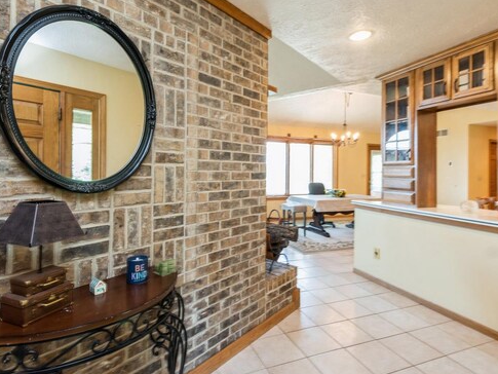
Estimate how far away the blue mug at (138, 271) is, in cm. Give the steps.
Endpoints: (137, 254), (137, 284)
Physical span: about 13.3 cm
Span in pixels = 284 - 254 = 30 px
Focal length: about 300 px
Depth = focal length * physical span / span in pixels = 300 * 13.3 / 30 = 133.0 cm
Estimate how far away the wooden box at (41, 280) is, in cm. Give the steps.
Endpoints: (10, 289), (67, 272)
Physical span: about 19.4 cm
Span in pixels = sqrt((67 - 10)^2 + (289 - 272)^2) = 59 px
Depth = focal length * physical span / span in pixels = 300 * 19.4 / 59 = 98.6 cm
